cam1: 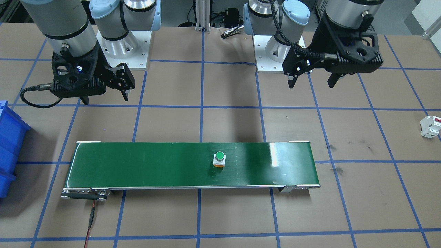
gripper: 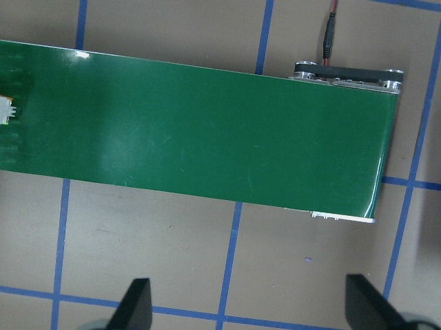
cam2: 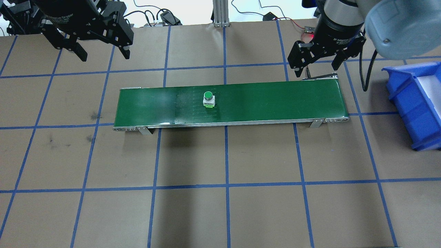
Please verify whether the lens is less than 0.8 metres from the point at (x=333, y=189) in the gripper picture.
Yes.

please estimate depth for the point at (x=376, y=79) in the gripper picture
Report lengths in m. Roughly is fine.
Its depth is about 0.37 metres.

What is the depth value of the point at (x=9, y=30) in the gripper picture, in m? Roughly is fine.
It's roughly 0.42 metres from the lens.

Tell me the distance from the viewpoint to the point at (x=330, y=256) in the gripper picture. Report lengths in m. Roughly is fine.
About 0.46 metres from the camera.

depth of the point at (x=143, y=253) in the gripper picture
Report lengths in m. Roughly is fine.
Close to 0.46 metres.

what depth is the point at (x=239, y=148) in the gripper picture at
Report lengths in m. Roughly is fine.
Estimated at 0.37 metres.

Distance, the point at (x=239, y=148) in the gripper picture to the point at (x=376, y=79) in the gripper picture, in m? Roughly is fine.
The distance is about 0.18 metres.

